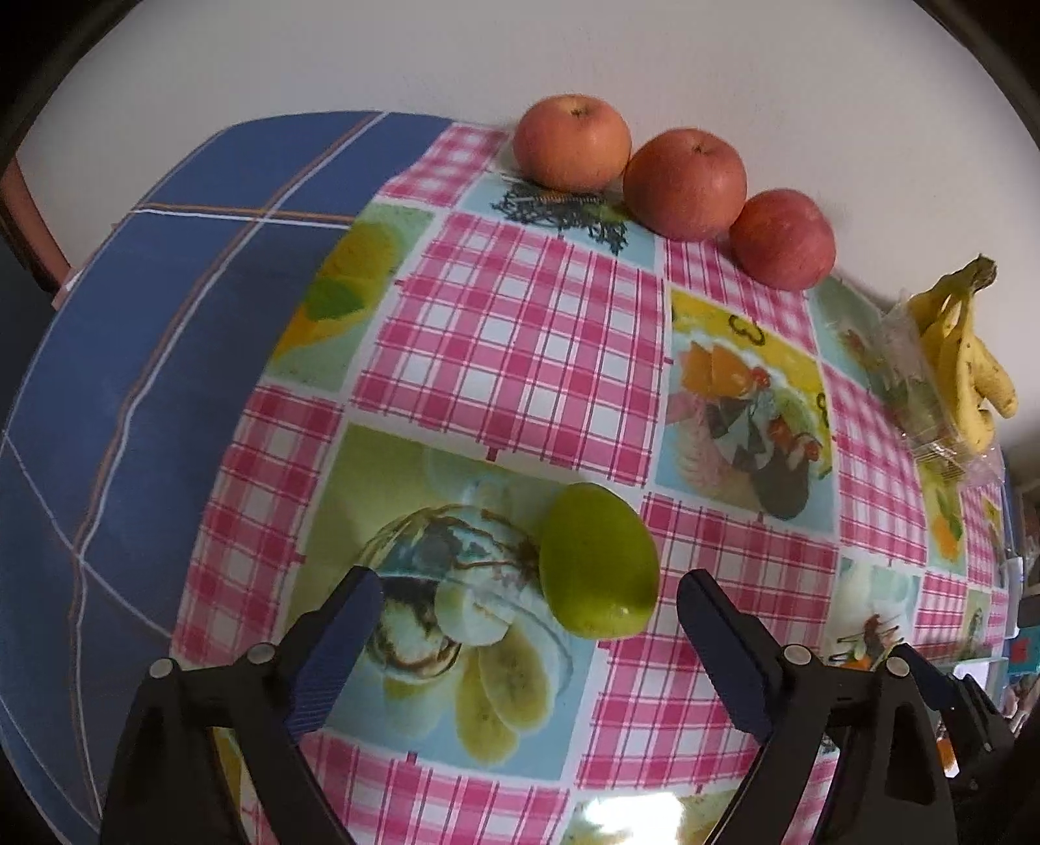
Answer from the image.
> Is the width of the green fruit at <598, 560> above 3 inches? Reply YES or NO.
NO
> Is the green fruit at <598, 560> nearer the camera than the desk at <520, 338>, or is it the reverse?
the green fruit
